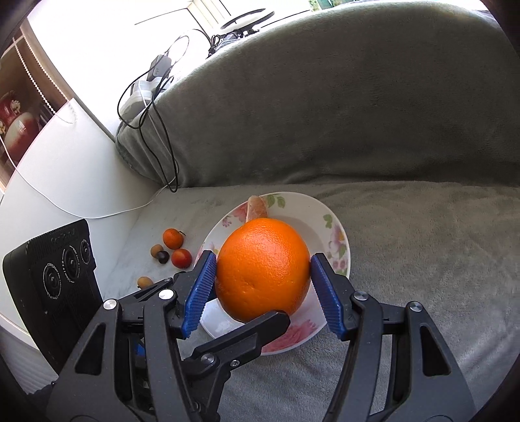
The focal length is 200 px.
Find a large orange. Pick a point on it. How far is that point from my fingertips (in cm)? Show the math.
Where the fingertips would meet: pixel (262, 260), depth ≈ 12.9 cm
Large orange: pixel (264, 260), depth ≈ 10.6 cm
Forward = object depth − fingertip depth = 10.6 − 12.9 = -2.3 cm
Right of the fingertips ≈ 0.1 cm
Down from the fingertips ≈ -0.7 cm
Total distance = √(forward² + right² + down²) = √((-2.3)² + 0.1² + (-0.7)²) = 2.4 cm
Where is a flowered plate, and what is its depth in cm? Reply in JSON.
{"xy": [309, 217], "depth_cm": 20.8}
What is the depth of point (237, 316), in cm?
10.4
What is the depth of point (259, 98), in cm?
20.3
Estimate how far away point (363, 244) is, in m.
0.180
